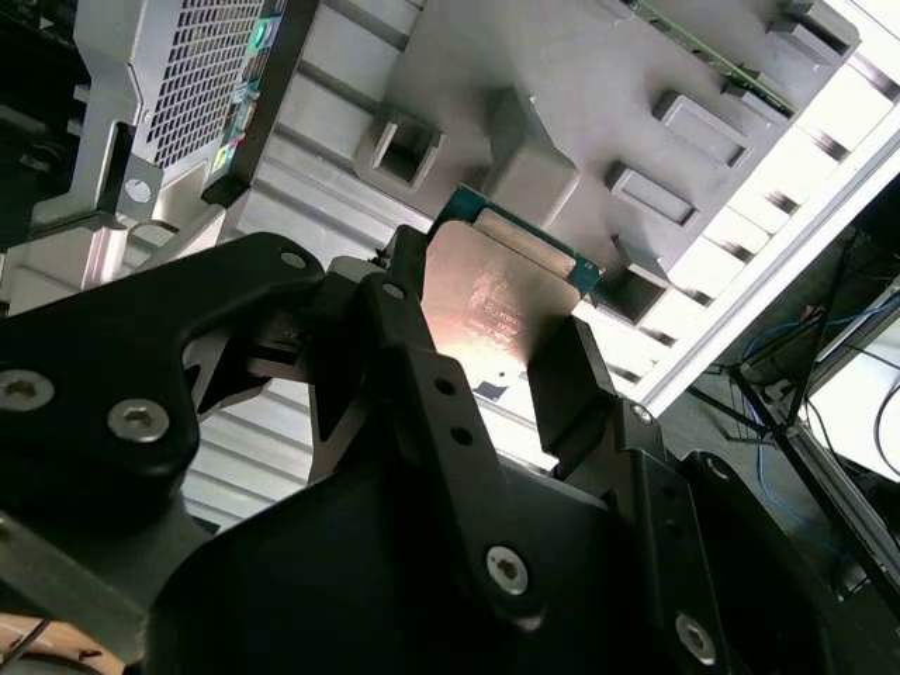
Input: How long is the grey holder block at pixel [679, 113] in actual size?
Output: Around 6.0 cm, longest side.
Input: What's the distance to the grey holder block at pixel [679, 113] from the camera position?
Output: Depth: 31.3 cm.
